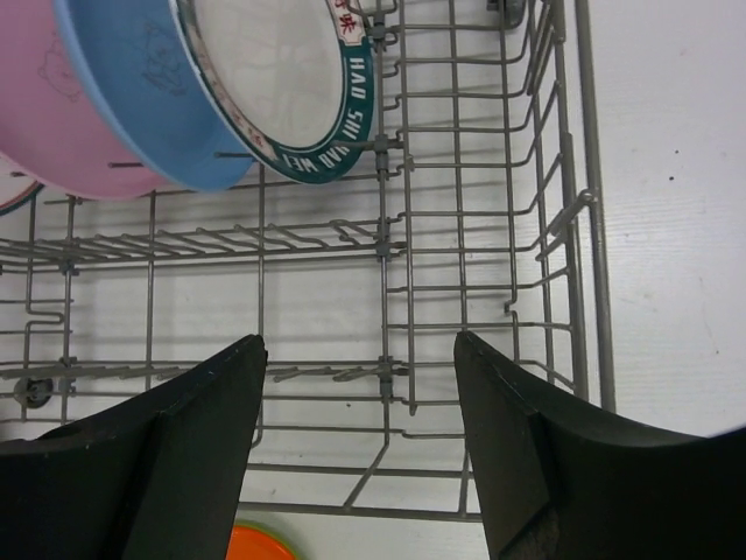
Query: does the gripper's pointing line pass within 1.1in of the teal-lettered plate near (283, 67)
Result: no
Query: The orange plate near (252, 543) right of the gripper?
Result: no
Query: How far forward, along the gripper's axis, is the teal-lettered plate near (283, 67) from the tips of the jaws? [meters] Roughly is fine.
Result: 0.24m
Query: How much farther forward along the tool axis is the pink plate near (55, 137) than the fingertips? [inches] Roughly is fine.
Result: 8in
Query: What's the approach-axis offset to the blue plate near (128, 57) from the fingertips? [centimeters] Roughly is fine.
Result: 22cm
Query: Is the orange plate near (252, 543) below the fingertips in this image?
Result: yes
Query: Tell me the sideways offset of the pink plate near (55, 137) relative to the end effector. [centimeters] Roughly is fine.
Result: left: 22cm
